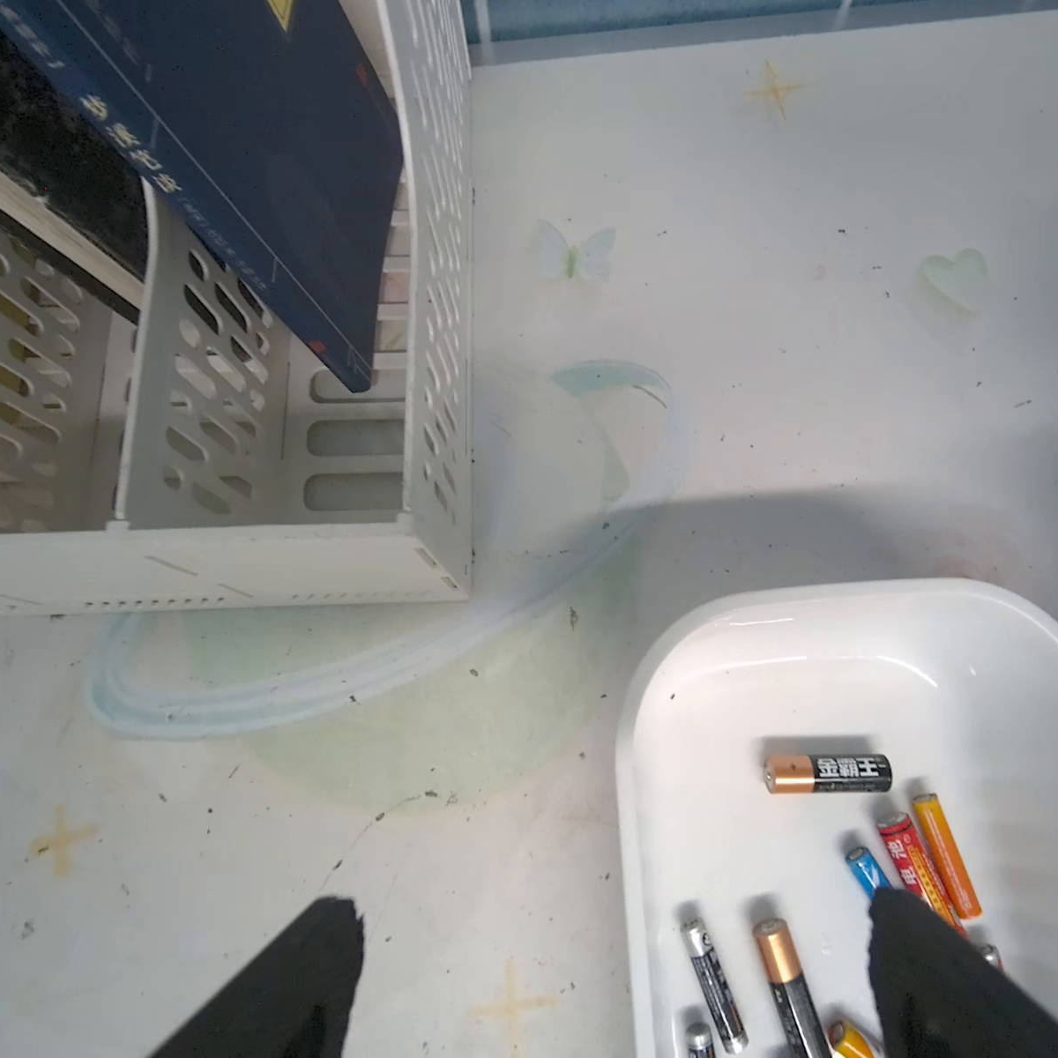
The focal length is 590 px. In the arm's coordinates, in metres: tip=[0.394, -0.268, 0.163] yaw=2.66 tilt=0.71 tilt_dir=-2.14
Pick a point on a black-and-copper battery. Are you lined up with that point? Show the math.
Black-and-copper battery: at (798, 773)
Where the gripper would land, going straight down: (585, 790)
Error right in the image ≈ 0.084 m
Error up in the image ≈ 0.006 m
Image right, in the arm's axes = (cos(yaw), sin(yaw)) = (cos(2.66), sin(2.66)) = (-0.886, 0.463)
Image up, in the arm's axes = (-sin(yaw), cos(yaw)) = (-0.463, -0.886)
Move = error right × image right + error up × image up = 0.084 × (-0.886, 0.463) + 0.006 × (-0.463, -0.886) = (-0.077, 0.034) m
Target = tip + move = (0.394, -0.268) + (-0.077, 0.034) = (0.317, -0.234) m
Length of the move = √((-0.077)² + 0.034²) = 0.084 m
Lined up (within 0.02 m)? 0.084 ≥ 0.02, so no
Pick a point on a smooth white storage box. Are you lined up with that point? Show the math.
Smooth white storage box: at (933, 674)
Where the gripper would land, going straight down: (585, 790)
Error right in the image ≈ 0.149 m
Error up in the image ≈ 0.044 m
Image right, in the arm's axes = (cos(yaw), sin(yaw)) = (cos(2.66), sin(2.66)) = (-0.886, 0.463)
Image up, in the arm's axes = (-sin(yaw), cos(yaw)) = (-0.463, -0.886)
Move = error right × image right + error up × image up = 0.149 × (-0.886, 0.463) + 0.044 × (-0.463, -0.886) = (-0.152, 0.030) m
Target = tip + move = (0.394, -0.268) + (-0.152, 0.030) = (0.242, -0.238) m
Length of the move = √((-0.152)² + 0.030²) = 0.155 m
Lined up (within 0.02 m)? 0.155 ≥ 0.02, so no
